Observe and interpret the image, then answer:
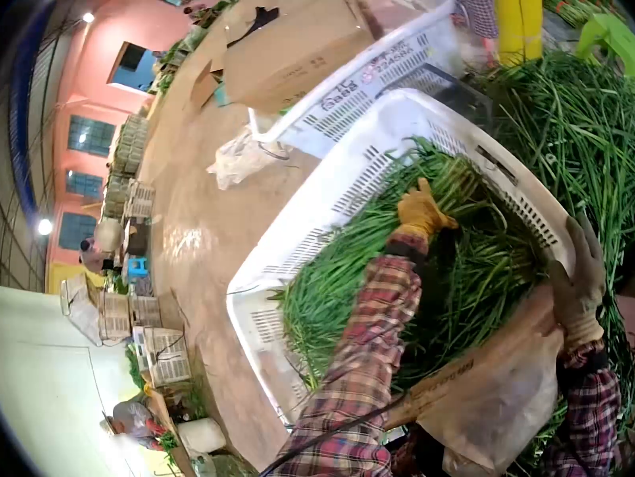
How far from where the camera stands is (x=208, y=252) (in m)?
1.37

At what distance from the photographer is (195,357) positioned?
1.39m

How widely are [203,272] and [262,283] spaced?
969 mm

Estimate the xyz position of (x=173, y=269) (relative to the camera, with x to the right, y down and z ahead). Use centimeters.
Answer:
(-115.8, 24.6, 170.6)

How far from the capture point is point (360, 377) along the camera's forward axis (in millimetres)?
218

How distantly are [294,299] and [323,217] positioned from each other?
0.23 meters

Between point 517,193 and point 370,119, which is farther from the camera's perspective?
point 370,119

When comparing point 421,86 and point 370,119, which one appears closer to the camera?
point 370,119

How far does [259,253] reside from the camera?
56.6 cm

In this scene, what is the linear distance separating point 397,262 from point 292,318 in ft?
1.31

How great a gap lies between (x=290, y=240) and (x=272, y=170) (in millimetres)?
591

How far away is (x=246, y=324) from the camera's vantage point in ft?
1.93

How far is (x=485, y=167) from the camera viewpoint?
33.0 cm

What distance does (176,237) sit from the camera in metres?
1.72

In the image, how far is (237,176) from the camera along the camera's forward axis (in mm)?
1156

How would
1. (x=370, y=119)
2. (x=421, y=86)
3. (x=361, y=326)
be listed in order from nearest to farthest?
1. (x=361, y=326)
2. (x=370, y=119)
3. (x=421, y=86)

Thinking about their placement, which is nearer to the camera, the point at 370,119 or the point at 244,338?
the point at 370,119

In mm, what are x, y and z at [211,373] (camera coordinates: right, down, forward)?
(-680, 839, 1263)

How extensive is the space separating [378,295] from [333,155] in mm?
287

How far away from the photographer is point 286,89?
0.53 m

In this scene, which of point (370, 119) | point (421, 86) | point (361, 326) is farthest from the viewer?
point (421, 86)

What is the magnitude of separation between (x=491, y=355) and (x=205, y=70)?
2.74 meters

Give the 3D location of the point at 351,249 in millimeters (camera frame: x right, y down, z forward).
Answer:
(75, 24, 528)
